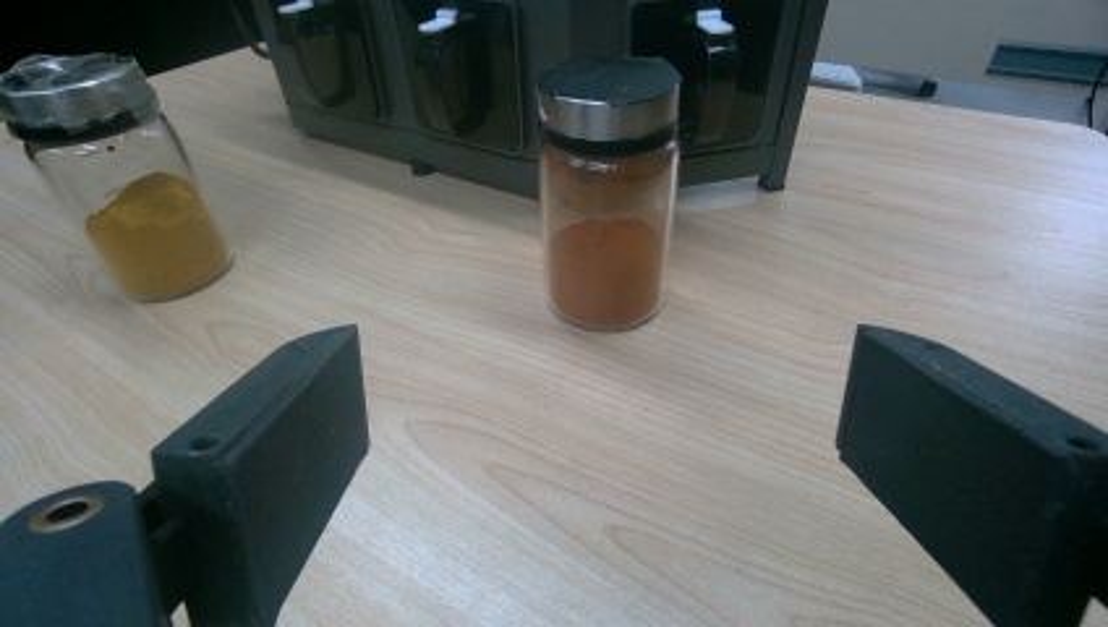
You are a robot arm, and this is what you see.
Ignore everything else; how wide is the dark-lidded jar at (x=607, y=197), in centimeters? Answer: 5.8 centimeters
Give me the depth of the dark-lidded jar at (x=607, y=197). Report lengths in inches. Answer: 9.0 inches
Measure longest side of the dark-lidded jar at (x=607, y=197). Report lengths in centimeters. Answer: 11.8 centimeters
